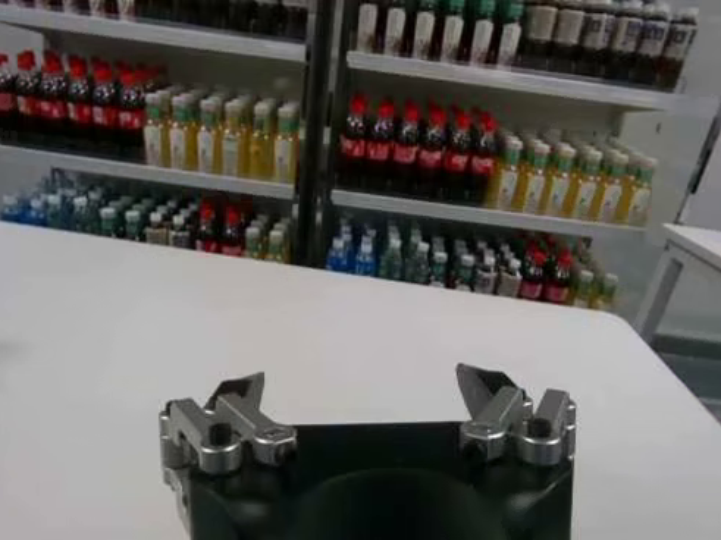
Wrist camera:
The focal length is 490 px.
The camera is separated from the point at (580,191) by 1.358 meters.
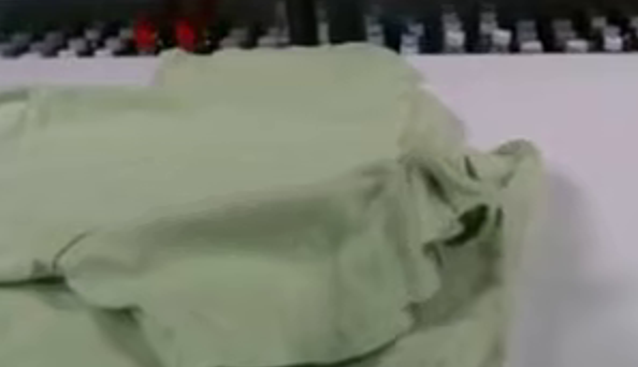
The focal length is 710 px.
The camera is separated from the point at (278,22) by 1.493 meters.
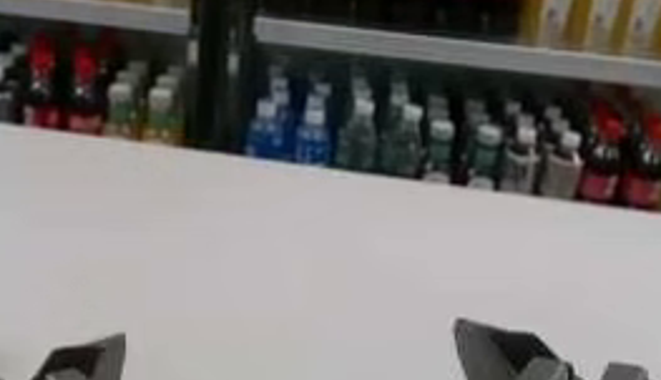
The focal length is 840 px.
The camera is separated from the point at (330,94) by 1.522 meters.
